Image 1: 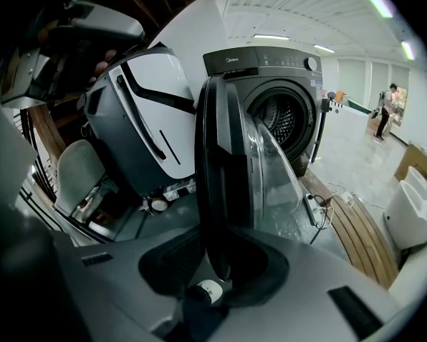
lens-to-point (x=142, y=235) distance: 0.716 m.
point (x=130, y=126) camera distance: 0.475 m.
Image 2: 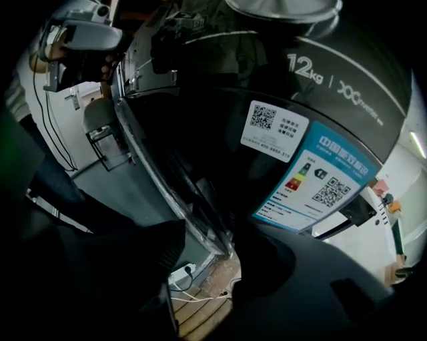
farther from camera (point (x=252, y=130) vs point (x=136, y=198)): Point (x=136, y=198).
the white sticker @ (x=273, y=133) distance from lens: 0.057 m.
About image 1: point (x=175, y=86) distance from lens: 0.489 m.
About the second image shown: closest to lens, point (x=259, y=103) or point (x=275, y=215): Point (x=259, y=103).
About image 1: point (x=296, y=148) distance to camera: 0.552 m.
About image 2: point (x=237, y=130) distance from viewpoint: 0.071 m.
